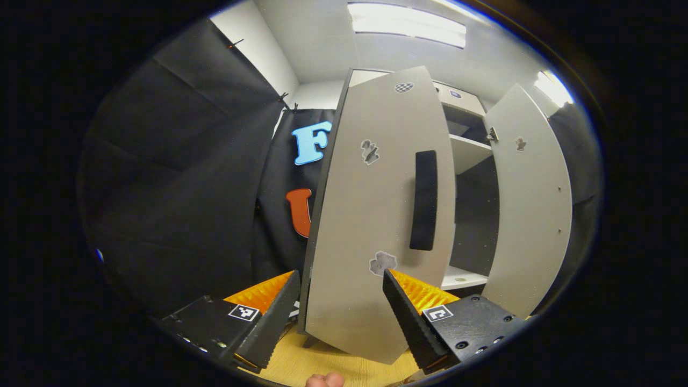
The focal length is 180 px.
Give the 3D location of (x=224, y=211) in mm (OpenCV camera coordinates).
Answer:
(-568, 83, 679)

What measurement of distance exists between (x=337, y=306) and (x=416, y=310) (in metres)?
0.29

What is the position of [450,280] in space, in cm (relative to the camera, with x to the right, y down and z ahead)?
(29.7, 26.6, 35.7)

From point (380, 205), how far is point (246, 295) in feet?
0.85

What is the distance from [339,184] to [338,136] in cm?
14.3

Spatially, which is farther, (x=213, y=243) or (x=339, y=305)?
(x=213, y=243)

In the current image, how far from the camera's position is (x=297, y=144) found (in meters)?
1.04

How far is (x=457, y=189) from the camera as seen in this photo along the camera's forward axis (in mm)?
586

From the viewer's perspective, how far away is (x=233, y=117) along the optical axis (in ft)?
2.16

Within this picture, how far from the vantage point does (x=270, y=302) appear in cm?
8.8

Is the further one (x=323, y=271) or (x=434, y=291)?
(x=323, y=271)

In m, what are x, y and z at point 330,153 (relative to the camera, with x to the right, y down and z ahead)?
(-0.032, -0.114, 0.396)

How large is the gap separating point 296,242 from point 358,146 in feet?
2.46

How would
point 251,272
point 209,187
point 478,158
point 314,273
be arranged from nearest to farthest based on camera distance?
point 314,273 → point 478,158 → point 209,187 → point 251,272

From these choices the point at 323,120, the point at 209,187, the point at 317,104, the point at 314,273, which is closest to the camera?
the point at 314,273

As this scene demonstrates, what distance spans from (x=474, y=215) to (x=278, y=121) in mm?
1301

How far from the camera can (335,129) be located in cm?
41.4

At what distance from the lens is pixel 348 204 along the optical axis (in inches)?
13.43

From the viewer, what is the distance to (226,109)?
590 millimetres

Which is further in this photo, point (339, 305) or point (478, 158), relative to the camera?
point (478, 158)

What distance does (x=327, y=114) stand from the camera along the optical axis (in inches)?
43.94

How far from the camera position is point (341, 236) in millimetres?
332

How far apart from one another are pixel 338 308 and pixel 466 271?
444 millimetres
